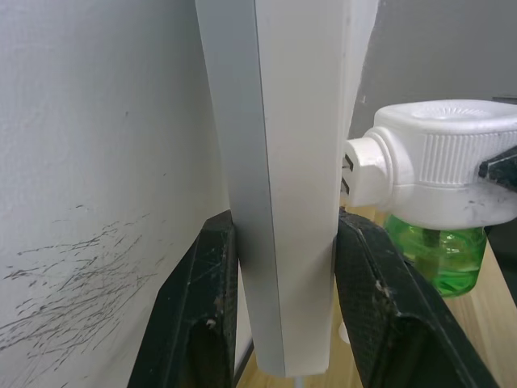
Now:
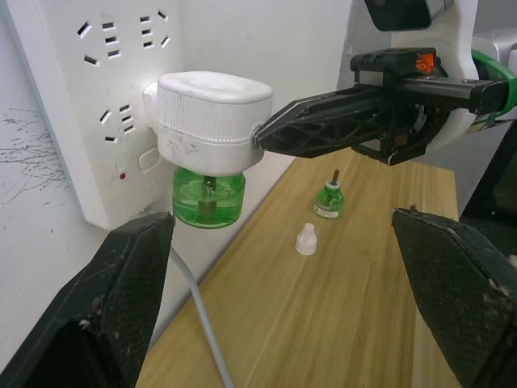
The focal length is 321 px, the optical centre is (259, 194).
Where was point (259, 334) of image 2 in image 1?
out of view
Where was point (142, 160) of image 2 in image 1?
hidden
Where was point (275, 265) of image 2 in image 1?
hidden
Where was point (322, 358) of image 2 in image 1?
out of view
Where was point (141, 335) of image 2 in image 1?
on the gripper
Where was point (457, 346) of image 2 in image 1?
on the gripper
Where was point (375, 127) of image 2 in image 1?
out of view
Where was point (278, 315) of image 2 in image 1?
out of view
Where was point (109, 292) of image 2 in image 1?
on the gripper
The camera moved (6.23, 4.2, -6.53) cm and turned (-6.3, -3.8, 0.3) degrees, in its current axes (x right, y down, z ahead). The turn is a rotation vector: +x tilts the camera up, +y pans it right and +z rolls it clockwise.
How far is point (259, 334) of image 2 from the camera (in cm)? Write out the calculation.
Same point in image 1: out of view, so can't triangulate
Depth by eye ≈ 31.4 cm
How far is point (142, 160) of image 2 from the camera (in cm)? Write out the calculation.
Same point in image 1: hidden, so can't triangulate
Depth by eye ≈ 18.8 cm
